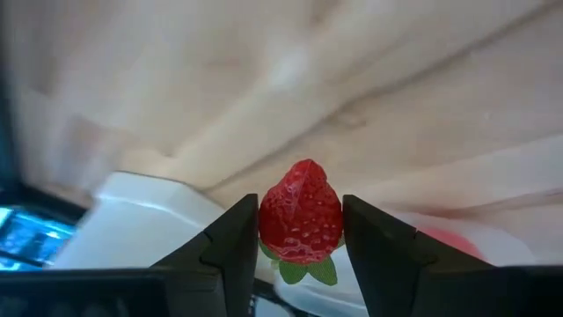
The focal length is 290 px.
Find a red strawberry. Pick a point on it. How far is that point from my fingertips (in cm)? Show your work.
Where the fingertips would meet: pixel (308, 207), depth ≈ 10.9 cm
Red strawberry: pixel (300, 216), depth ≈ 10.0 cm
Forward = object depth − fingertip depth = 10.0 − 10.9 = -0.9 cm
Right of the fingertips ≈ -0.4 cm
Down from the fingertips ≈ 0.1 cm
Straight-line distance = √(forward² + right² + down²) = √((-0.9)² + (-0.4)² + 0.1²) = 1.0 cm
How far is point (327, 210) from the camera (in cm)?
10.2
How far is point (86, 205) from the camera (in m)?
0.364
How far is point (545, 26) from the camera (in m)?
0.078
